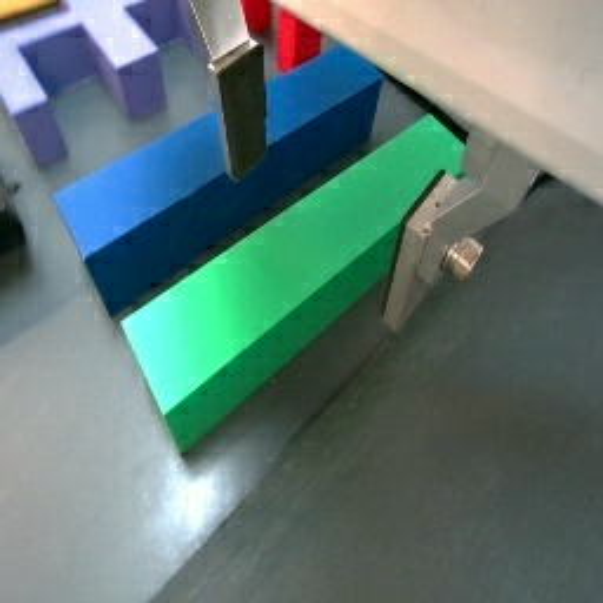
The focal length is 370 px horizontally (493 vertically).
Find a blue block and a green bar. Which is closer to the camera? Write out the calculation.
Blue block: at (137, 220), depth ≈ 17.3 cm
Green bar: at (217, 335), depth ≈ 15.1 cm
Comparison: 15.1 < 17.3
Closer to the camera: green bar
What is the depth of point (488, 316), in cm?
16.6
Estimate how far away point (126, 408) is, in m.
0.173
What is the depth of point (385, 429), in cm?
14.3
